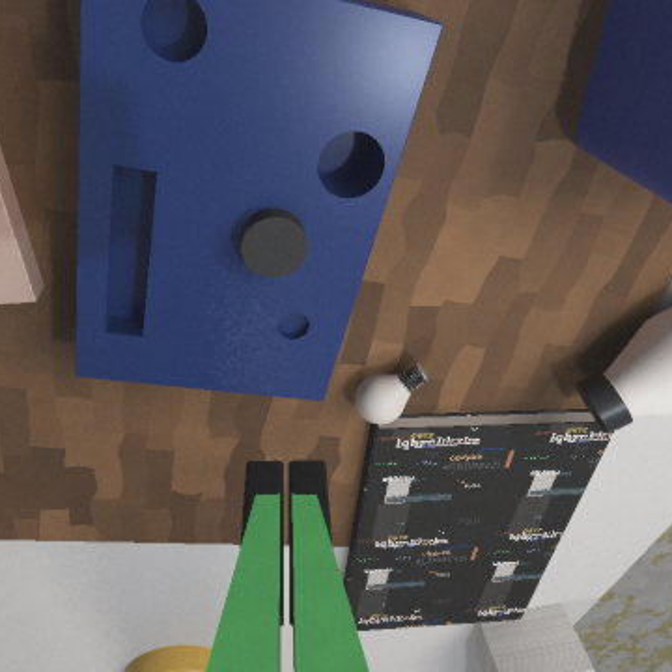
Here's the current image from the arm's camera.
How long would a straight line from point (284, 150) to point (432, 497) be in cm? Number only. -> 24
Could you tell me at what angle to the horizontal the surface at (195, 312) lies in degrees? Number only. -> 0
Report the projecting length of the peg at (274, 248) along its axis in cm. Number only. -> 1
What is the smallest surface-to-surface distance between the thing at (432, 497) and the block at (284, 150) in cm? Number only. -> 5
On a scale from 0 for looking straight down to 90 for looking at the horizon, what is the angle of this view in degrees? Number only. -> 36
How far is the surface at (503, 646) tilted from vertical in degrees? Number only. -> 0
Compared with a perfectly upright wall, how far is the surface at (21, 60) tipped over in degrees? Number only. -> 90
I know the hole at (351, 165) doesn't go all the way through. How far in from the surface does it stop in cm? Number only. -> 2
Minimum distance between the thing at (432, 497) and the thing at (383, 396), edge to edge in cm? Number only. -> 1
